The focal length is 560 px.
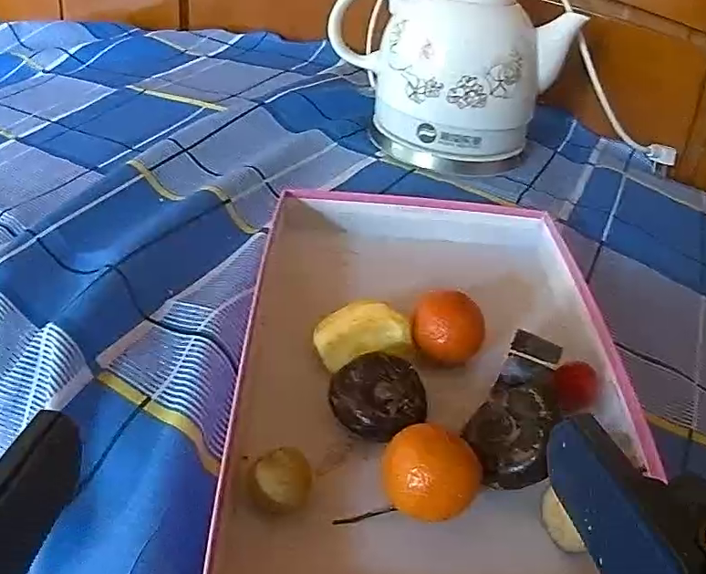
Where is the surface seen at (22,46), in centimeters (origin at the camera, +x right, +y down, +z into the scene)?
(-49.2, -35.6, 67.6)

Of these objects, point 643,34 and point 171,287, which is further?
point 643,34

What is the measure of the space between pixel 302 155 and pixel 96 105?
0.27m

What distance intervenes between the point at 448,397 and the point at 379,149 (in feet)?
0.95

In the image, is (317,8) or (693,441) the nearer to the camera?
(693,441)

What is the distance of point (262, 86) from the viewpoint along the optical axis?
0.61m

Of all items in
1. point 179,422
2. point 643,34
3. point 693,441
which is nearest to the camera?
point 179,422

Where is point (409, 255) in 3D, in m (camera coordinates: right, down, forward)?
(0.037, -0.020, 0.370)

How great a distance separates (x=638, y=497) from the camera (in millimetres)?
77

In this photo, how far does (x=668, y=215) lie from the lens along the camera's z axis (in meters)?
0.46

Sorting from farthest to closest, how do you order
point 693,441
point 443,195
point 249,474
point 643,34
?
point 643,34
point 443,195
point 693,441
point 249,474

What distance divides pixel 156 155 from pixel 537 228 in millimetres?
303

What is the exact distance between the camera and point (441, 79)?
1.421 ft

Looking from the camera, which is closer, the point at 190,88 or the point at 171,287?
the point at 171,287

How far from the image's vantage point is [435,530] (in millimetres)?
221

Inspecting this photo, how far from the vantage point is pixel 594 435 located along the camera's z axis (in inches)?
3.76

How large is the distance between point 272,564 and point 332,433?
72mm

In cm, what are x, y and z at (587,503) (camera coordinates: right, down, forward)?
(4.3, 3.9, 9.0)

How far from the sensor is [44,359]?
26.0cm

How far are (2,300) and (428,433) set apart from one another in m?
0.25

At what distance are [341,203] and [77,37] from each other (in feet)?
2.04

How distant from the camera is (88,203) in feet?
1.22

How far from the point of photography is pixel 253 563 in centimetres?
20.2
